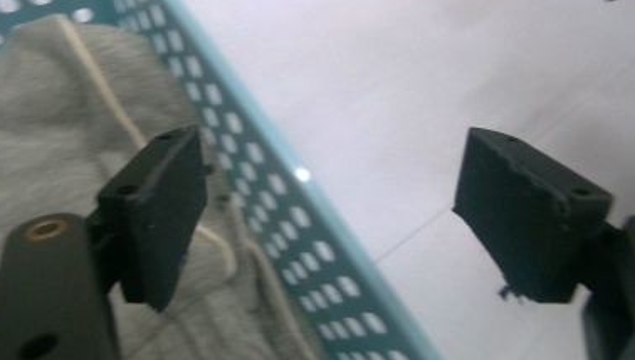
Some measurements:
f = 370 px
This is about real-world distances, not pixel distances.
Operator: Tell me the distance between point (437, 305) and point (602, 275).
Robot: 14.7 cm
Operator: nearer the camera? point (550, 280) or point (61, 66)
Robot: point (550, 280)
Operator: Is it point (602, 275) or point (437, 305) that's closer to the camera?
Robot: point (602, 275)
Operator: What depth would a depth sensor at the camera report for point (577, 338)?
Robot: 22.4 cm
